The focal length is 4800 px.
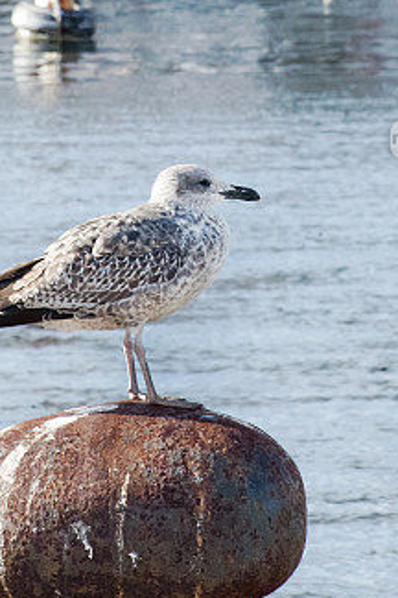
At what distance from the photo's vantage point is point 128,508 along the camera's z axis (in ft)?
38.2

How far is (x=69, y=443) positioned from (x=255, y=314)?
1492cm

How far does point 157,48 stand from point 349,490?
105ft

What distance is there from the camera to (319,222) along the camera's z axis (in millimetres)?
32096

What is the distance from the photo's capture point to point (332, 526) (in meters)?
18.8

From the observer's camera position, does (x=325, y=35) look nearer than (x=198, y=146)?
No

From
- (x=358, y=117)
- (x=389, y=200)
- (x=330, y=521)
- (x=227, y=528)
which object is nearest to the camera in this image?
(x=227, y=528)

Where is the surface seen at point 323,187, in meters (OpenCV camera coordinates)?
(0.90, -0.81, 34.87)

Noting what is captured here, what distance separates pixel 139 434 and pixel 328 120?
1176 inches

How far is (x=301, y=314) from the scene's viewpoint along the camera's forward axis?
1045 inches

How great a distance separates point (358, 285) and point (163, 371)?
3.81m

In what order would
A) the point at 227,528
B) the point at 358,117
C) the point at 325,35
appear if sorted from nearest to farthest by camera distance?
the point at 227,528
the point at 358,117
the point at 325,35

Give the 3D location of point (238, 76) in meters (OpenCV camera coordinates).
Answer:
(0.39, -2.17, 46.99)

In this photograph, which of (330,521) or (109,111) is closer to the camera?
(330,521)

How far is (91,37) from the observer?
52.6 meters

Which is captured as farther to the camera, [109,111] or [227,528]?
[109,111]

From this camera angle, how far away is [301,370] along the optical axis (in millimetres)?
23886

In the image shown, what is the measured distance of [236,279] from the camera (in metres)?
29.1

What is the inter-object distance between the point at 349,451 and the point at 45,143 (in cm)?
1877

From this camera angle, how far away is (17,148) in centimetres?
3895

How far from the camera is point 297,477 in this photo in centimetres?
1205

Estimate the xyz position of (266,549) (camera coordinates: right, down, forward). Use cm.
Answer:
(16, 61, 1176)

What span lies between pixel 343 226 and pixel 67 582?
20.1m
